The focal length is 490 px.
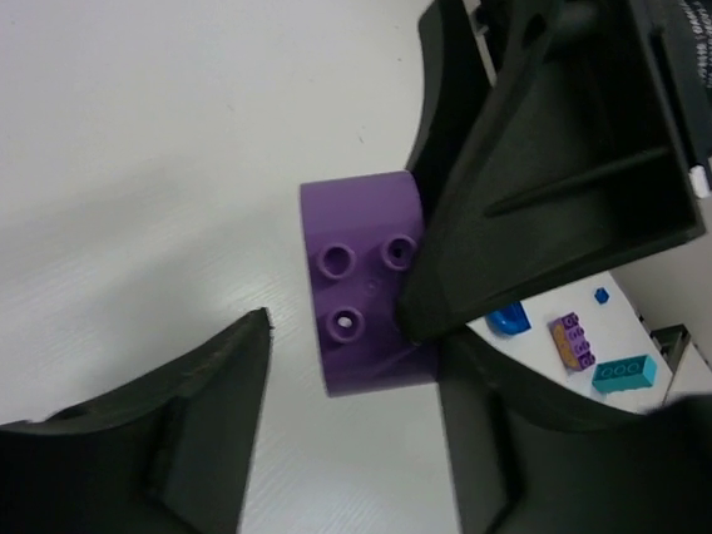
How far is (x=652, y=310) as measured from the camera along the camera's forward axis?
730 mm

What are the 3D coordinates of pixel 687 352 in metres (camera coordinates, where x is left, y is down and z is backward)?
(-0.482, 0.125, -0.694)

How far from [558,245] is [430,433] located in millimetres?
331

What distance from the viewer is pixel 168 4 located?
0.428 m

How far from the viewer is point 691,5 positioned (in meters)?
0.143

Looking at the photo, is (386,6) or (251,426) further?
(386,6)

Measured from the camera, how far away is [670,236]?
0.121 m

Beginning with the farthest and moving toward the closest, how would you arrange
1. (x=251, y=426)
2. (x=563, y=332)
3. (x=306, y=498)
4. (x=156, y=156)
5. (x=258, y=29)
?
(x=563, y=332) > (x=258, y=29) > (x=156, y=156) > (x=306, y=498) > (x=251, y=426)

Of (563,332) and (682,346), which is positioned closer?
(563,332)

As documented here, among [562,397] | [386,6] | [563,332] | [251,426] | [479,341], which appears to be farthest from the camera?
[386,6]

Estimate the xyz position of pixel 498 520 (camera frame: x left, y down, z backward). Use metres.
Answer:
(-0.024, 0.043, -0.083)

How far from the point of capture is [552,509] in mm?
61

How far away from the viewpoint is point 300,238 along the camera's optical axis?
0.418 meters

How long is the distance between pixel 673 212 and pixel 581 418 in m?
0.086

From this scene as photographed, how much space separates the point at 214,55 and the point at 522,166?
0.388 metres

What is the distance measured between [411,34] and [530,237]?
1.848ft

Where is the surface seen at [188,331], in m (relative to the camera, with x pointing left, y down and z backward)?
(0.116, 0.045, -0.344)

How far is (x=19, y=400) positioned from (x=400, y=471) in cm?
26.8

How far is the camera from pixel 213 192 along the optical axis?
0.390 metres

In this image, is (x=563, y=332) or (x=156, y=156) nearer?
(x=156, y=156)

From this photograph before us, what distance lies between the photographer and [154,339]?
330 mm

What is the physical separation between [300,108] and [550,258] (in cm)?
38.7

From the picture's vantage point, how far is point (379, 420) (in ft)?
1.311
